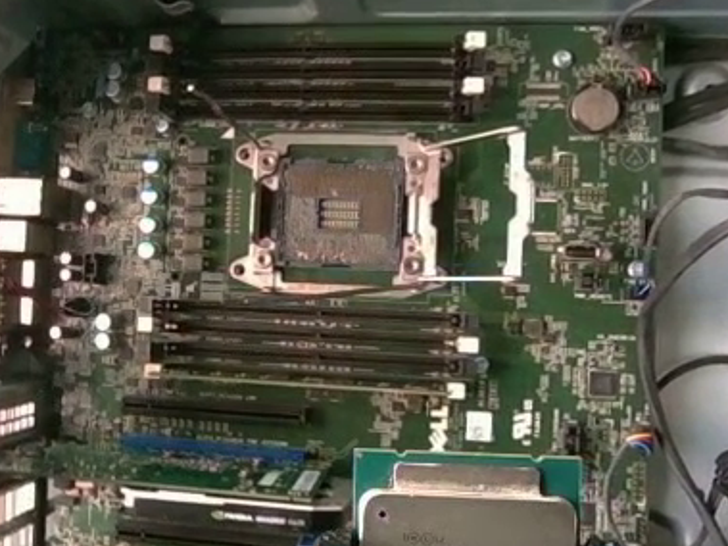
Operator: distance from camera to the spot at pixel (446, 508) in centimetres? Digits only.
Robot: 14.9
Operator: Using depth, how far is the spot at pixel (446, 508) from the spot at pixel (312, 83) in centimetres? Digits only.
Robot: 25.3
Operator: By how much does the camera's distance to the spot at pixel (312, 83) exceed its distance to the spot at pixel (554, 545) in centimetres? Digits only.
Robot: 21.3
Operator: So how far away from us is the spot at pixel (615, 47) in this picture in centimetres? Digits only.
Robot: 34.8
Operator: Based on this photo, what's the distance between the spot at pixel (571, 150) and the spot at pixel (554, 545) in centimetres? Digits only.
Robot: 23.6
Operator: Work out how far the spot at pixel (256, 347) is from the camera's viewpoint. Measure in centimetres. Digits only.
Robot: 35.5
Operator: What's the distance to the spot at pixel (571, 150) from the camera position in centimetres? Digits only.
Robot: 35.0
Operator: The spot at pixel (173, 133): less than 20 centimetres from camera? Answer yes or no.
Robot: no
